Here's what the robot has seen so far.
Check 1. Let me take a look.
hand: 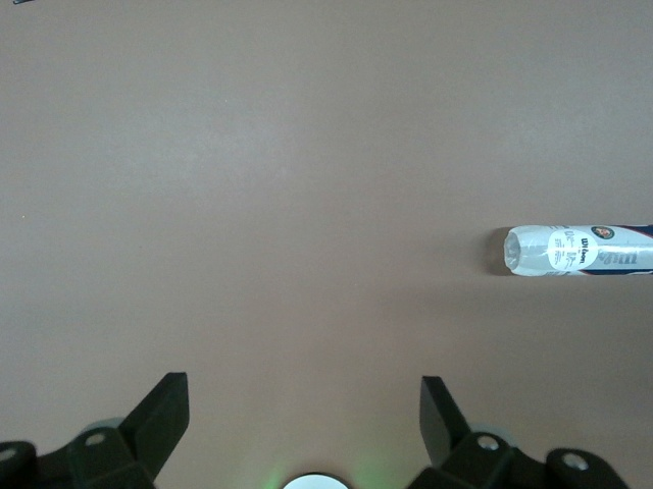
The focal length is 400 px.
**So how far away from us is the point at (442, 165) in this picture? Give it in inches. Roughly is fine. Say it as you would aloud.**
Twenty-four inches.

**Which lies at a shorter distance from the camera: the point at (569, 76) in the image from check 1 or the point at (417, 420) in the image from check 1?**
The point at (569, 76) in the image from check 1.

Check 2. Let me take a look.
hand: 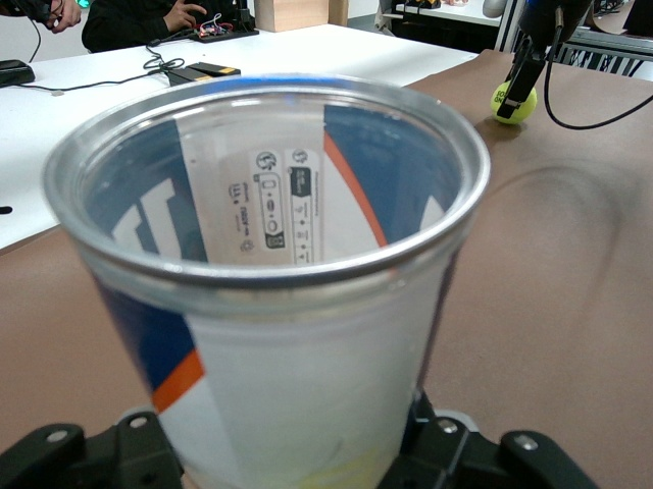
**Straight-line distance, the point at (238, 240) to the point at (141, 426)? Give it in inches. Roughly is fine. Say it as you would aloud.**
Three inches.

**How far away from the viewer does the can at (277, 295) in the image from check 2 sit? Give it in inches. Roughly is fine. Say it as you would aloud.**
Three inches.

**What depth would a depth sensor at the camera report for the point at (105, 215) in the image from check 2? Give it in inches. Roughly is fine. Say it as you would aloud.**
Four inches.

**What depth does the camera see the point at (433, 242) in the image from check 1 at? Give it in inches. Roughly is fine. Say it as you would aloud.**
Twenty-five inches.

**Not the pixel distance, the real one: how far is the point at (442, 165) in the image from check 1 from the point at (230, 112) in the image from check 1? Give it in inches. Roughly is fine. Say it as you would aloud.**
Thirteen inches.

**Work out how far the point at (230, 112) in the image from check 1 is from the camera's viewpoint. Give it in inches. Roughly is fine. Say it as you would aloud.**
Twenty-four inches.

